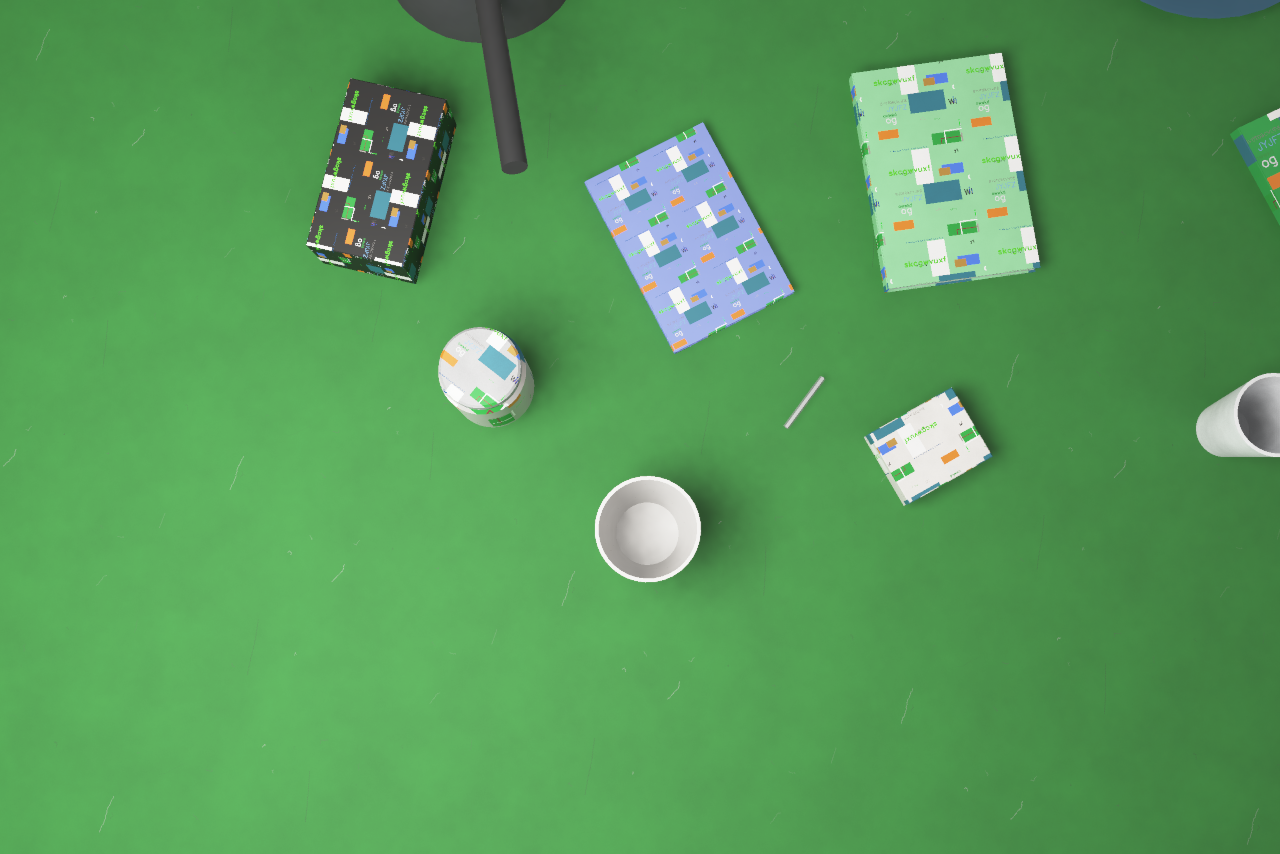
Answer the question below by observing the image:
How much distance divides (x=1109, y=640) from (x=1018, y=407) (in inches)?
8.73

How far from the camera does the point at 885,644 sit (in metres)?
1.219

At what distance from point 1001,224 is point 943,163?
0.077 meters

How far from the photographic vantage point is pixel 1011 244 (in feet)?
4.089

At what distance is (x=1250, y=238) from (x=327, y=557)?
892mm

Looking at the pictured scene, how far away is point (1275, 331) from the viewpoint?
1254 millimetres

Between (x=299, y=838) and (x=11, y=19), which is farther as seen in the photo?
(x=11, y=19)

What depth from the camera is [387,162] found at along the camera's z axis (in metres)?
1.203

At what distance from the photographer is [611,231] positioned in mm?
1257

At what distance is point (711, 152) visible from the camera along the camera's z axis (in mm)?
1265

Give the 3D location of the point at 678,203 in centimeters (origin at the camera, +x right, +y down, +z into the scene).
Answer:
(3.5, -20.5, 125.9)

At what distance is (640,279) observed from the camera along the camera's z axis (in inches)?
49.24

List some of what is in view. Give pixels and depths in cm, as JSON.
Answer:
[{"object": "cup", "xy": [647, 529], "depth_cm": 122.8}]

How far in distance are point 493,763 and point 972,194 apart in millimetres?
669

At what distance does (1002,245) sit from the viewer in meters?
1.246

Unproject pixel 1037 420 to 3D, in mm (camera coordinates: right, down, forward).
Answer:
(361, -6, 1244)

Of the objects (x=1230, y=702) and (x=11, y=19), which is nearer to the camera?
(x=1230, y=702)
